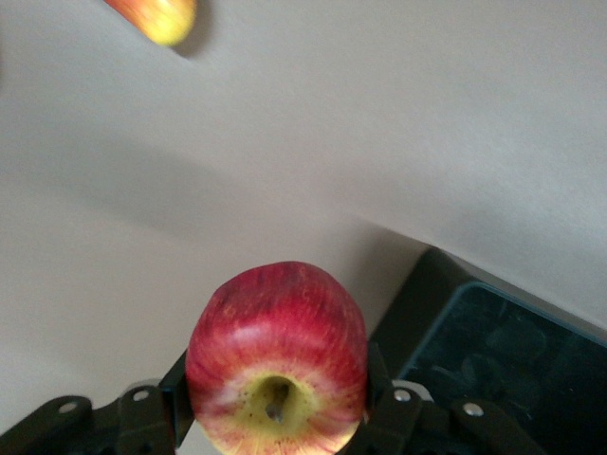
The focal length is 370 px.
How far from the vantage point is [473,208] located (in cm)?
33.4

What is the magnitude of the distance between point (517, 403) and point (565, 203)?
221 millimetres

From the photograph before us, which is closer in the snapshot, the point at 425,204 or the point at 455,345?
the point at 425,204

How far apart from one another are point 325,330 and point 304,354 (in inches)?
0.41

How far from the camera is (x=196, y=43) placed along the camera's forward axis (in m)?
0.30

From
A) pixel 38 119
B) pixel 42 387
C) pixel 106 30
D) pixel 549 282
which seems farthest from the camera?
pixel 42 387

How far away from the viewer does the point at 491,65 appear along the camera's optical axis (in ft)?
0.98

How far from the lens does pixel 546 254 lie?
34.4 centimetres

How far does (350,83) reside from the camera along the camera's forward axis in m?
0.31

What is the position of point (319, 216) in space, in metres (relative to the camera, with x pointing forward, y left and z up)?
(0.342, -0.012, 0.014)

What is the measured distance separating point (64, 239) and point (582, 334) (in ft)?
1.46

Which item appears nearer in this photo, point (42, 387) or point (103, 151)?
point (103, 151)

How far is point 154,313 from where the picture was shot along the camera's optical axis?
0.38 meters

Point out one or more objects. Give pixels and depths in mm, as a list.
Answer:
- apple (277, 356): 118 mm

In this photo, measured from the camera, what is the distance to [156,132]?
0.33 metres

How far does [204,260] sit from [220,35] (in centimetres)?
20.0

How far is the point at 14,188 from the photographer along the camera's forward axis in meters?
0.35

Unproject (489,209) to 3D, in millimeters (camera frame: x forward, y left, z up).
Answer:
(334, -167, 21)
